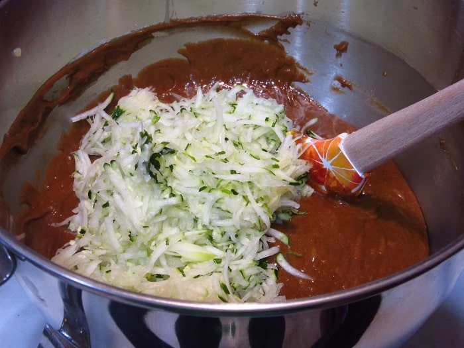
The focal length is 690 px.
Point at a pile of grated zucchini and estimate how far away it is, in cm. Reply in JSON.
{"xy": [184, 194], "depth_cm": 34.1}
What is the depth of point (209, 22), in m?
0.412
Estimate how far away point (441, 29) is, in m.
0.368
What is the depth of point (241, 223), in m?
0.340
